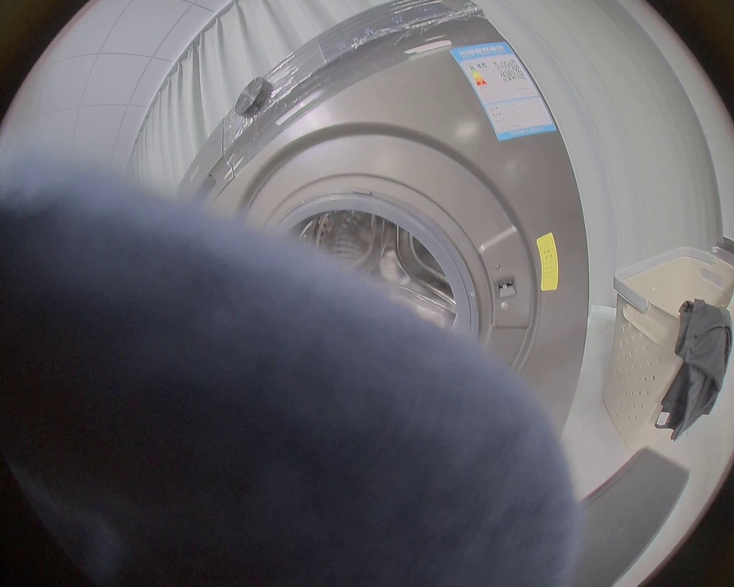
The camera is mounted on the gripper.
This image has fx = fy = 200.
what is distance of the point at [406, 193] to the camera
18.5 centimetres
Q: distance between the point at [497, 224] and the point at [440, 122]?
10.9 centimetres
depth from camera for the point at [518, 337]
18.8 centimetres
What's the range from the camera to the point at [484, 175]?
14.9 centimetres
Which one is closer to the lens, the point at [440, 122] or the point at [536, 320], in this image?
The point at [440, 122]
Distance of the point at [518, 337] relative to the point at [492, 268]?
8.7 centimetres
